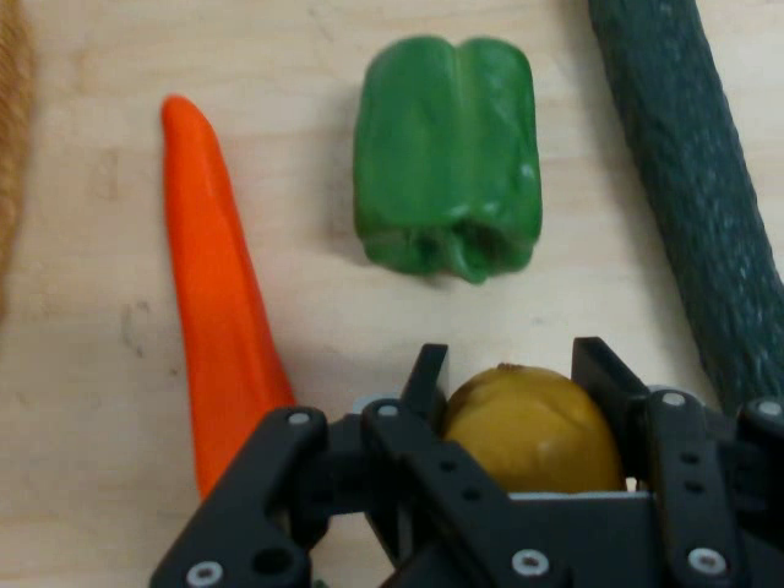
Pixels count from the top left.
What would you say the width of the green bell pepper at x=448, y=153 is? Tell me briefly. 6.4 cm, roughly.
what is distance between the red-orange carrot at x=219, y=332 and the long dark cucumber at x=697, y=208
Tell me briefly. 17.7 cm
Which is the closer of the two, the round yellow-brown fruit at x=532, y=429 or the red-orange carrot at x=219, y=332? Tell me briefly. The round yellow-brown fruit.
